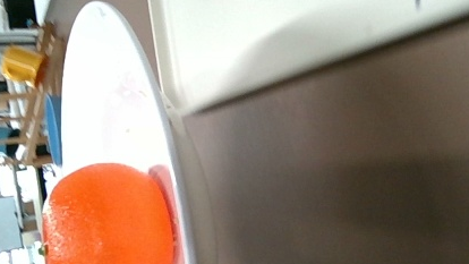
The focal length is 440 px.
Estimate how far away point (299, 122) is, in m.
0.252
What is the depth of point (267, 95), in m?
0.276
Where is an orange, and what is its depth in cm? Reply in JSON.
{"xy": [108, 222], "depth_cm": 18.1}
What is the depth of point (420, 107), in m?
0.180
